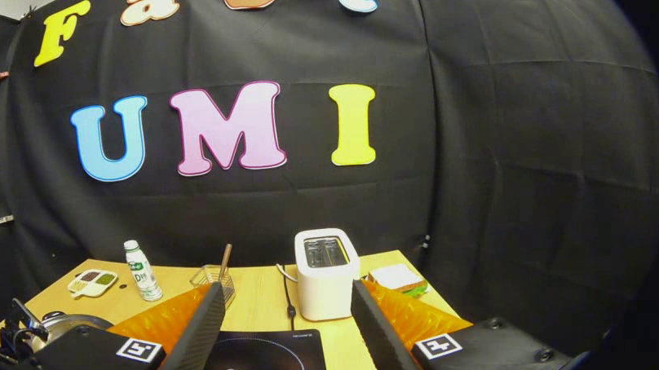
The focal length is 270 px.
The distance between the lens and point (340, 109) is 0.867 metres.
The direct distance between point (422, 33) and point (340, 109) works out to 0.595 metres.
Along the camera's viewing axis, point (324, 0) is 0.769 metres out.
